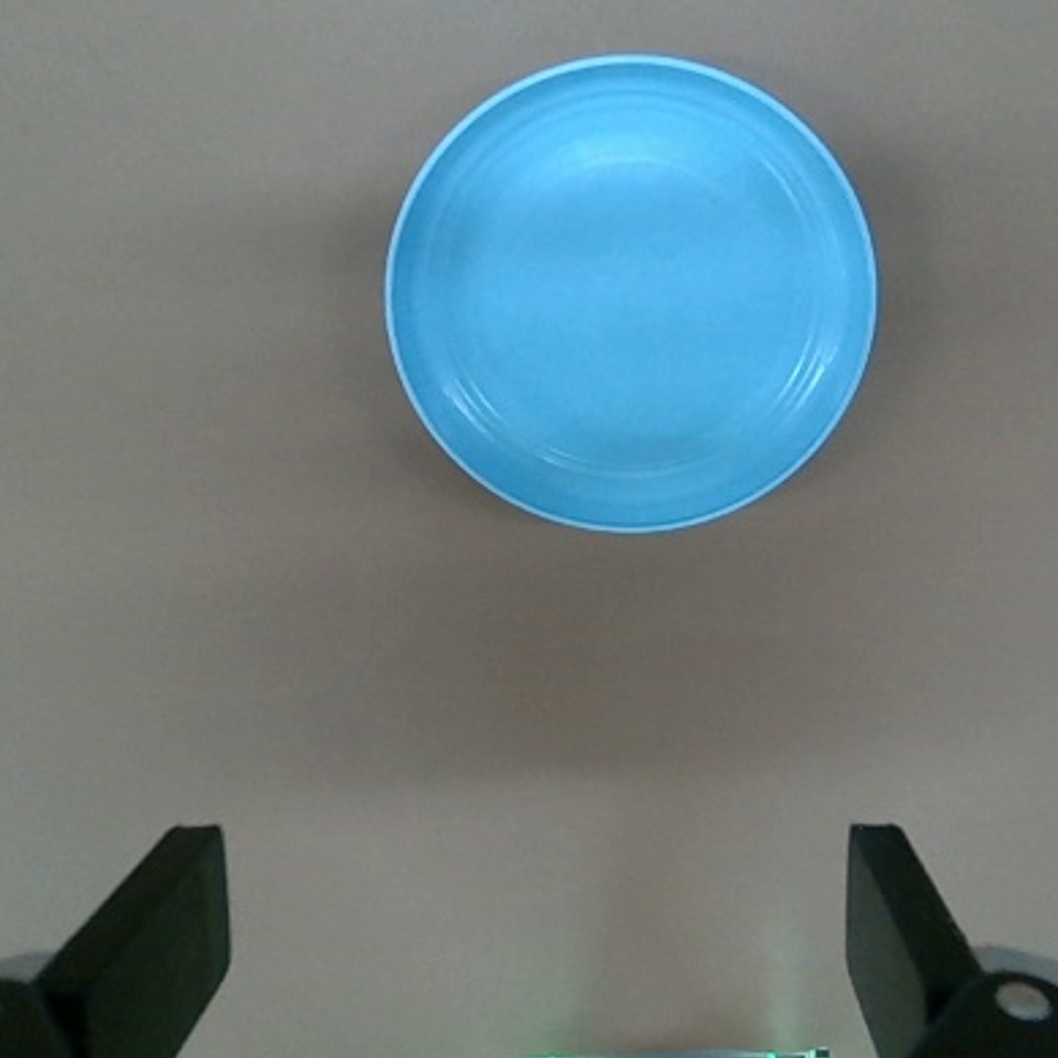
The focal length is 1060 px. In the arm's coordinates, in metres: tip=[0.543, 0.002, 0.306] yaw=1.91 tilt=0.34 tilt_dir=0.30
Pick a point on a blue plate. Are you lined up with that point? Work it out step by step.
Blue plate: pixel (632, 292)
Where the gripper would land: (588, 298)
Offset right in the picture ≈ 0.019 m
Offset up in the picture ≈ 0.002 m
Picture right, in the arm's axes = (cos(yaw), sin(yaw)) = (cos(1.91), sin(1.91)) = (-0.333, 0.943)
Picture up, in the arm's axes = (-sin(yaw), cos(yaw)) = (-0.943, -0.333)
Move = offset right × picture right + offset up × picture up = 0.019 × (-0.333, 0.943) + 0.002 × (-0.943, -0.333) = (-0.008, 0.017) m
Target = tip + move = (0.543, 0.002) + (-0.008, 0.017) = (0.535, 0.019) m
Distance to move = √((-0.008)² + 0.017²) = 0.019 m
Lined up (within 0.02 m)? 0.019 < 0.02, so yes
